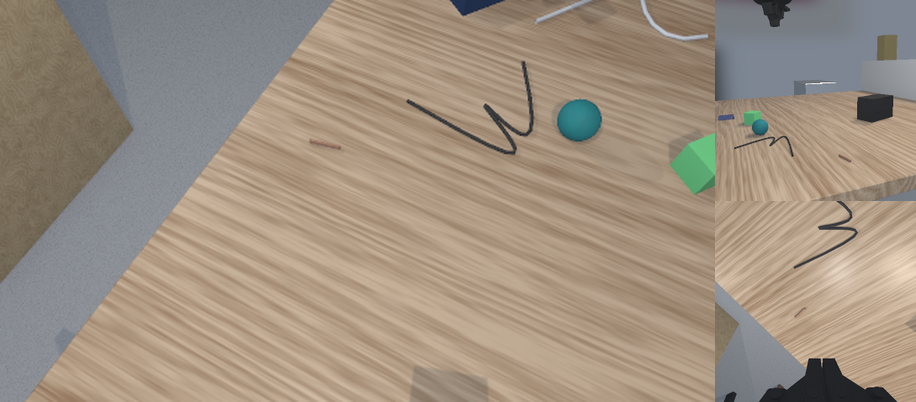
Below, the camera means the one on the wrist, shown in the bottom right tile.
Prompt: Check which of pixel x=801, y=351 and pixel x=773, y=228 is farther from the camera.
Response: Pixel x=801, y=351.

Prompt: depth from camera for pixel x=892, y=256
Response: Approx. 13.2 inches.

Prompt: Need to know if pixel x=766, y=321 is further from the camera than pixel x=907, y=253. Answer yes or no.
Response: Yes.

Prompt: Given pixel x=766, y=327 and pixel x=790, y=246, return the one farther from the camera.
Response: Pixel x=766, y=327.

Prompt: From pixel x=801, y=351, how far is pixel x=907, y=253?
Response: Approx. 12.7 inches.

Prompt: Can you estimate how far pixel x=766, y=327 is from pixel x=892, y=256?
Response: Approx. 12.1 inches.

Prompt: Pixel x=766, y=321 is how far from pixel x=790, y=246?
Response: Approx. 7.1 inches.

